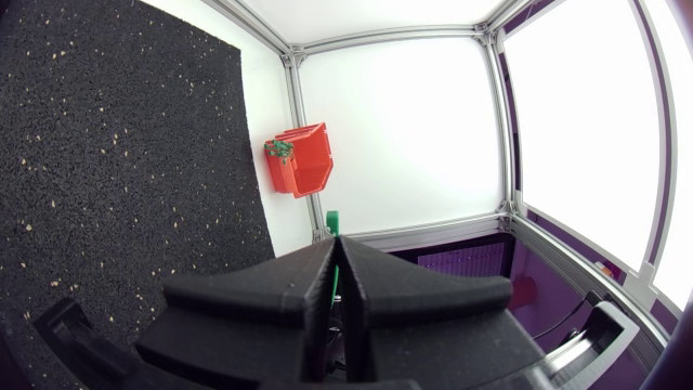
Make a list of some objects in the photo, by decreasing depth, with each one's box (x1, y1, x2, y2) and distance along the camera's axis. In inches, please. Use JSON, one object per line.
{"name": "red plastic bin", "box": [265, 122, 334, 198], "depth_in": 29.0}
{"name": "green artificial plant", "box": [264, 140, 293, 165], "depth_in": 19.4}

